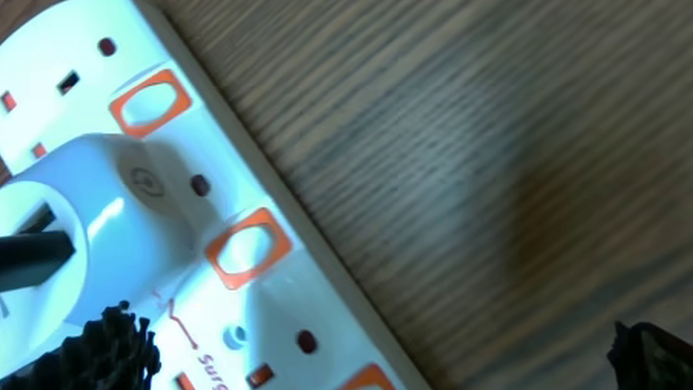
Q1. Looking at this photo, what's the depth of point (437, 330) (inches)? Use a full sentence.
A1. From where the picture was taken, point (437, 330) is about 6.2 inches away.

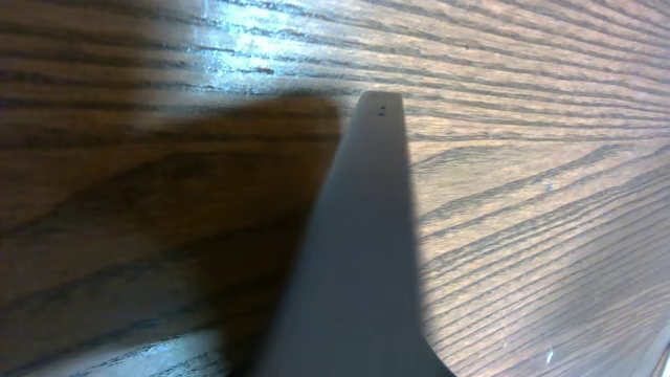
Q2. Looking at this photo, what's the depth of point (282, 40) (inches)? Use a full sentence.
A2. From where the picture was taken, point (282, 40) is about 2.9 inches away.

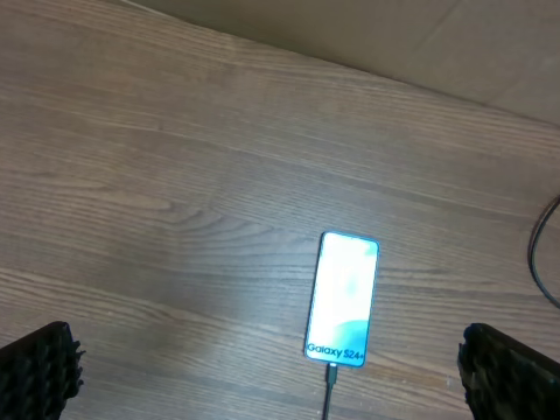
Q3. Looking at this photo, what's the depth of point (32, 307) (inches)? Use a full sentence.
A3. From where the picture was taken, point (32, 307) is about 16.5 inches away.

